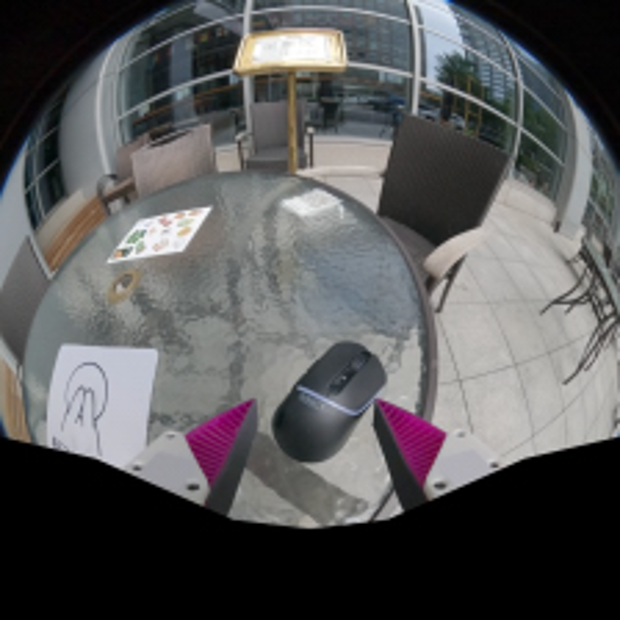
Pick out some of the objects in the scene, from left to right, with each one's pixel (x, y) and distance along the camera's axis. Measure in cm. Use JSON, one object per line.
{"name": "white paper", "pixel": [170, 233], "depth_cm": 38.7}
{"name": "beige chair", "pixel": [178, 156], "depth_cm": 95.6}
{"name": "dark wicker chair", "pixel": [269, 120], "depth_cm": 173.5}
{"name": "white paper", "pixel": [316, 200], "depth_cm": 43.3}
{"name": "black metal chair", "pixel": [330, 109], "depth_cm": 204.7}
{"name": "dark wicker chair", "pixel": [441, 184], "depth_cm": 73.9}
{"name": "beige chair", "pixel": [444, 264], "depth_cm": 46.7}

